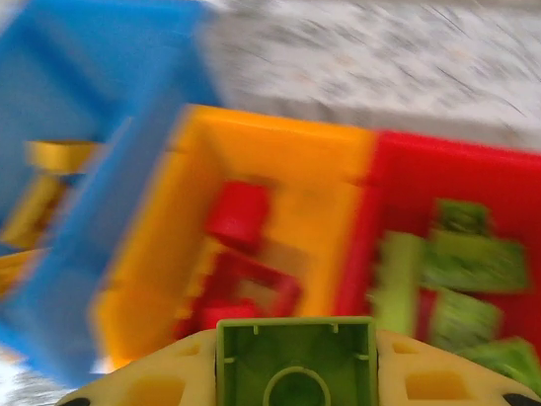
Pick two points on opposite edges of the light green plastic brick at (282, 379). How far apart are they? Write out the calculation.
True span ~ 3.1 cm
Opposite edges: (216, 379), (376, 379)
Span in pixels = 376 - 216 = 160 px
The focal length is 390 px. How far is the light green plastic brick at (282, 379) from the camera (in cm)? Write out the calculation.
Depth = focal length * true span / span in pixels = 390 * 3.1 / 160 = 7.6 cm
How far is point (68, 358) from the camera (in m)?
0.203
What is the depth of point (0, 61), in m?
0.269
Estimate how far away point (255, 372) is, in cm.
7.9
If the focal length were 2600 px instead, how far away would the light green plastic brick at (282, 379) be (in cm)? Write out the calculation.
Depth = focal length * true span / span in pixels = 2600 * 3.1 / 160 = 50.4 cm
